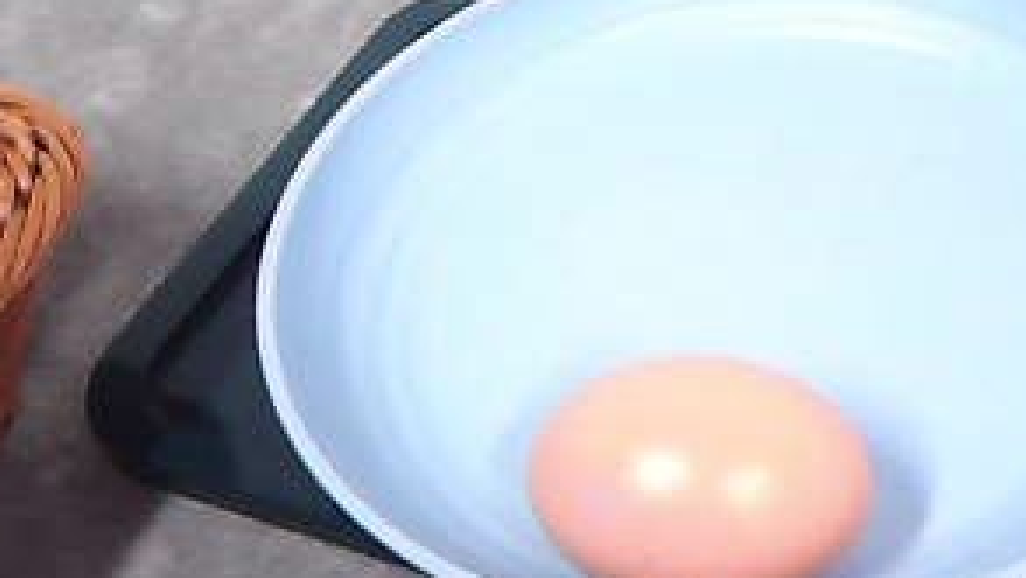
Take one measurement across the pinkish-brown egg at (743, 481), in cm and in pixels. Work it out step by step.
Real size ≈ 5.8 cm
Edge pixels: (527, 481), (873, 481)
Apparent size = 873 − 527 = 346 px
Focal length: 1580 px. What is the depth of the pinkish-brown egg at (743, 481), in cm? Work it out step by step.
Distance from the camera = focal length × real size / apparent size = 1580 × 5.8 / 346 = 26.5 cm
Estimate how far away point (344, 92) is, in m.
0.396
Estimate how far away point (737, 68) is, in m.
0.374
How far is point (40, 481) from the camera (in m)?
0.328
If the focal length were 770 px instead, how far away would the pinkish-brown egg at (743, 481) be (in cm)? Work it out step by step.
Distance from the camera = focal length × real size / apparent size = 770 × 5.8 / 346 = 12.9 cm
